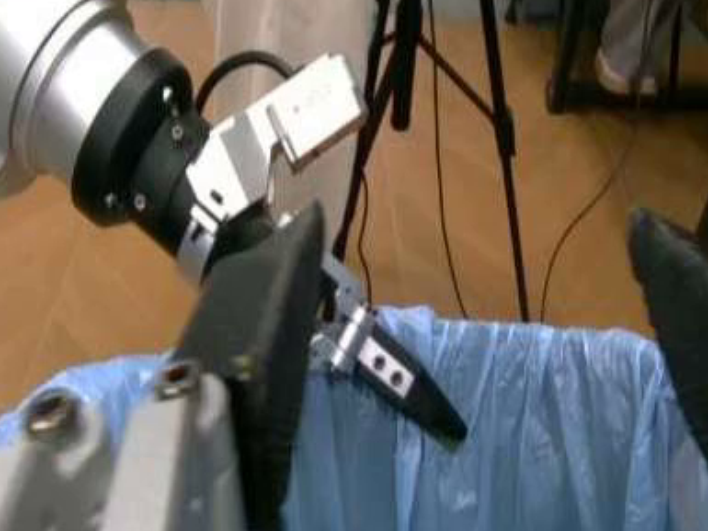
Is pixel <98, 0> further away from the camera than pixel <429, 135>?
No
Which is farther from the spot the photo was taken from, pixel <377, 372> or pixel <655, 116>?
Pixel <655, 116>
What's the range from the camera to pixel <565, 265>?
About 1.563 m
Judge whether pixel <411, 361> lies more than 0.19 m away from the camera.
Yes
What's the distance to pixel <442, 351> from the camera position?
About 0.330 m
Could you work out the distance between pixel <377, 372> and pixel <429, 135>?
About 1.634 m
